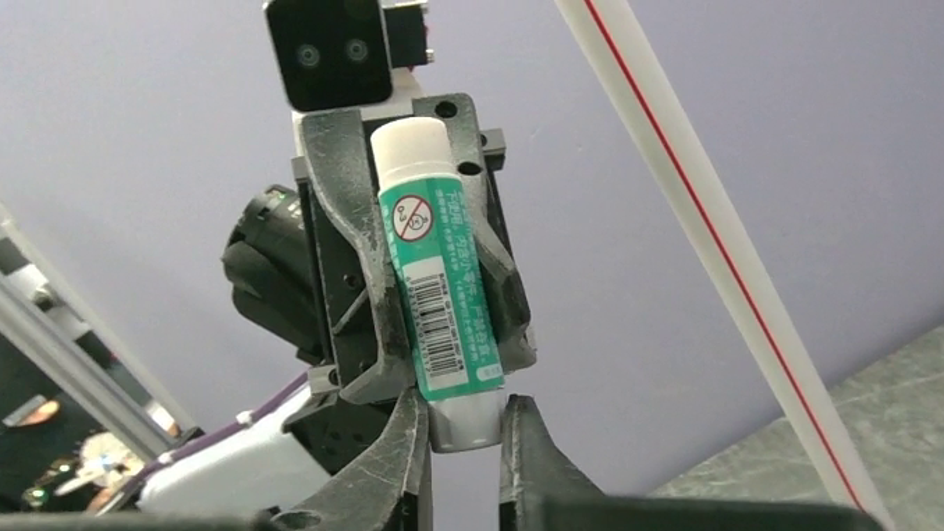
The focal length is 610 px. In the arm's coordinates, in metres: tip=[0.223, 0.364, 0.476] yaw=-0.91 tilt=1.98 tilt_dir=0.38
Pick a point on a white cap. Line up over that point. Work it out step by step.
White cap: pixel (408, 142)
Where the gripper would land: (480, 407)
Offset right in the image ≈ 0.019 m (measured in the arm's xy plane; from this camera angle, the point appears left of the landing spot)
Offset up in the image ≈ 0.012 m
Image right, in the arm's axes = (cos(yaw), sin(yaw)) = (cos(-0.91), sin(-0.91)) = (0.614, -0.790)
Image up, in the arm's axes = (-sin(yaw), cos(yaw)) = (0.790, 0.614)
Move = offset right × image right + offset up × image up = 0.019 × (0.614, -0.790) + 0.012 × (0.790, 0.614) = (0.021, -0.008) m
Target = tip + move = (0.223, 0.364) + (0.021, -0.008) = (0.244, 0.356) m
Length of the move = √(0.021² + (-0.008)²) = 0.022 m
Lined up before the move (within 0.02 m)? 0.022 ≥ 0.02, so no
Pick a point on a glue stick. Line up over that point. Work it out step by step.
Glue stick: pixel (421, 188)
Where the gripper would land: (480, 407)
Offset right in the image ≈ 0.017 m (measured in the arm's xy plane; from this camera angle, the point appears left of the landing spot)
Offset up in the image ≈ 0.004 m
Image right, in the arm's axes = (cos(yaw), sin(yaw)) = (cos(-0.91), sin(-0.91)) = (0.614, -0.790)
Image up, in the arm's axes = (-sin(yaw), cos(yaw)) = (0.790, 0.614)
Move = offset right × image right + offset up × image up = 0.017 × (0.614, -0.790) + 0.004 × (0.790, 0.614) = (0.014, -0.011) m
Target = tip + move = (0.223, 0.364) + (0.014, -0.011) = (0.237, 0.353) m
Length of the move = √(0.014² + (-0.011)²) = 0.018 m
Lined up before the move (within 0.02 m)? 0.018 < 0.02, so yes
